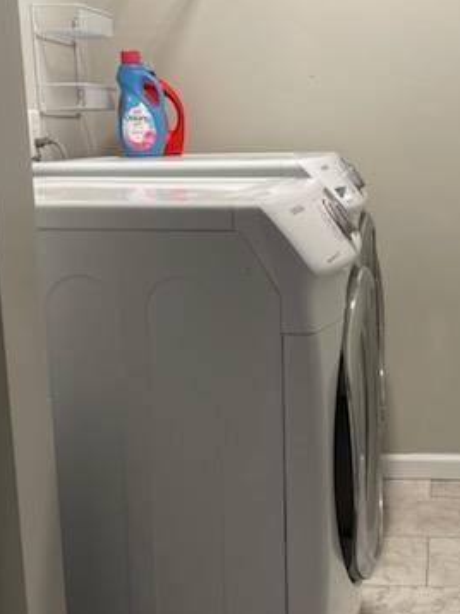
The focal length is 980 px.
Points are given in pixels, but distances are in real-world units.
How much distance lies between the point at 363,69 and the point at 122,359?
159 cm

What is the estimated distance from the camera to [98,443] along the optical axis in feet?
5.45

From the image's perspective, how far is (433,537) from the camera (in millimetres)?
2651

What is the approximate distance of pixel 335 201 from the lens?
6.11ft

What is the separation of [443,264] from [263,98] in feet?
2.44

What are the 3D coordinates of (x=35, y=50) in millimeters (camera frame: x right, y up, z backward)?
(-498, 663, -2622)

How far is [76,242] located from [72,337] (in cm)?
16

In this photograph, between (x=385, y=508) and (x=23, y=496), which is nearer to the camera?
(x=23, y=496)

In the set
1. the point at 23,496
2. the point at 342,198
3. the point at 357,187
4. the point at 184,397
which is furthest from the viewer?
the point at 357,187

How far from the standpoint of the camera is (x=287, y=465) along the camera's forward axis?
5.21 feet

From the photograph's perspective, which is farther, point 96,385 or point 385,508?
point 385,508

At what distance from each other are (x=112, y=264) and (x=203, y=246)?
0.16 m

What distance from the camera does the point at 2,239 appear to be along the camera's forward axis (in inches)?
51.8

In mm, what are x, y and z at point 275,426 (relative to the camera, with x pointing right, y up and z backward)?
(74, -193, -1583)

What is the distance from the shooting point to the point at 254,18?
294 centimetres

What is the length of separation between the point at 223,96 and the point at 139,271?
4.97 ft

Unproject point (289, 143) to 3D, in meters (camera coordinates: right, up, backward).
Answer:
(0.18, 0.50, -2.97)

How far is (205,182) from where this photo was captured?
1965mm

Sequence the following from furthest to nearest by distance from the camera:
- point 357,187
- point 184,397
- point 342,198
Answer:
point 357,187, point 342,198, point 184,397

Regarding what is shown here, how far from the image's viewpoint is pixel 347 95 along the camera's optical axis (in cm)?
291

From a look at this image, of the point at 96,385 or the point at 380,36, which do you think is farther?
the point at 380,36

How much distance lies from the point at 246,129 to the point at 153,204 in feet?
4.86

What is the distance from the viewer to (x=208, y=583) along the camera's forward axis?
1.66 m
